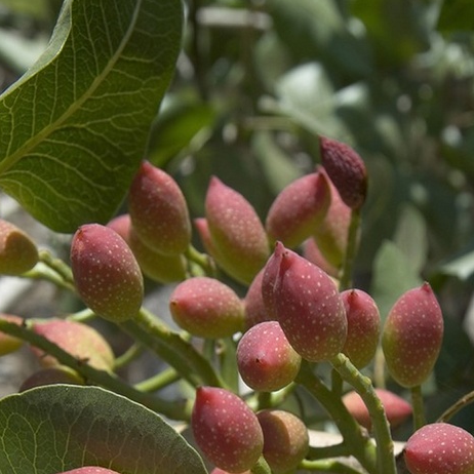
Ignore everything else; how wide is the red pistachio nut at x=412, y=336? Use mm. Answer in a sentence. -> A gripper closing on the red pistachio nut at x=412, y=336 needs an opening of about 11 mm.
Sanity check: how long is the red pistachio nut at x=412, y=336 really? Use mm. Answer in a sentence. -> At full length, the red pistachio nut at x=412, y=336 measures close to 20 mm.
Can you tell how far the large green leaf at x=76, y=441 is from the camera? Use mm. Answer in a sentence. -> From the lens, the large green leaf at x=76, y=441 is about 305 mm away.
